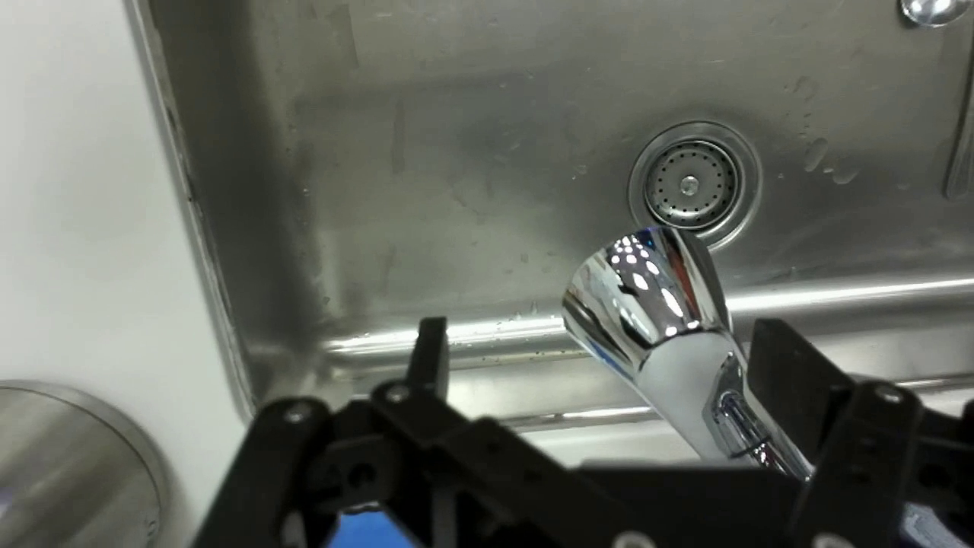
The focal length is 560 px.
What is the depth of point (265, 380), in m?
0.42
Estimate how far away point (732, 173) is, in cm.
48.7
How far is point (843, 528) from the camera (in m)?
0.07
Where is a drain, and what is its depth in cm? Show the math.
Pixel: (695, 177)
Endpoints: (637, 161), (756, 199)
Span in pixels = sqrt((756 - 637)^2 + (199 - 161)^2) = 125 px
Physical span ≈ 11.3 cm
Depth = focal length * physical span / span in pixels = 560 * 11.3 / 125 = 50.6 cm
